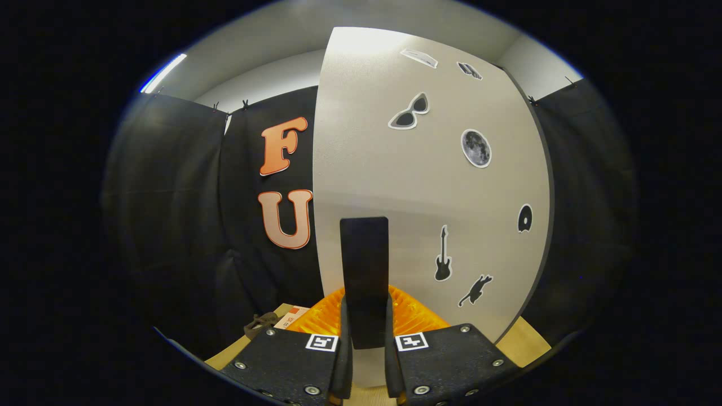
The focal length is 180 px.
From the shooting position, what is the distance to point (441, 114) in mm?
162

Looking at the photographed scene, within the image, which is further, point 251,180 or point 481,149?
point 251,180

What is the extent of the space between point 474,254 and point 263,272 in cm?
95.2

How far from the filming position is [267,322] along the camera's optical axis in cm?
47.9

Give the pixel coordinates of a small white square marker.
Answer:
(321, 342)

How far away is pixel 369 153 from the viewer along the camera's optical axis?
0.541 feet

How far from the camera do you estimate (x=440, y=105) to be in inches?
6.33

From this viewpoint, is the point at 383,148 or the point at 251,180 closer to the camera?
the point at 383,148

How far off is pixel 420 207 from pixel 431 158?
0.056 metres

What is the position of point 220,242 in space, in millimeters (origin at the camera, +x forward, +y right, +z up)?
(751, -778, -195)

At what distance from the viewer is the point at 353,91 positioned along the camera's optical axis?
0.522ft

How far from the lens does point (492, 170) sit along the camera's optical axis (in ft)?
0.549

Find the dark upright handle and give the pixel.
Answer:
(364, 265)

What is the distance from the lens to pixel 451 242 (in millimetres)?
172

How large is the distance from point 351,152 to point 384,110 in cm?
6.3

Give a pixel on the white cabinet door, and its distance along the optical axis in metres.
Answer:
(428, 186), 0.168 metres

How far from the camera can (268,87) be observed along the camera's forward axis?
2.534 feet

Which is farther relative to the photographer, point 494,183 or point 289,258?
point 289,258

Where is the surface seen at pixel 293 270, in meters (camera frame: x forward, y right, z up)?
(0.774, -0.338, -0.320)

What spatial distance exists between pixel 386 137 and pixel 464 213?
116 millimetres
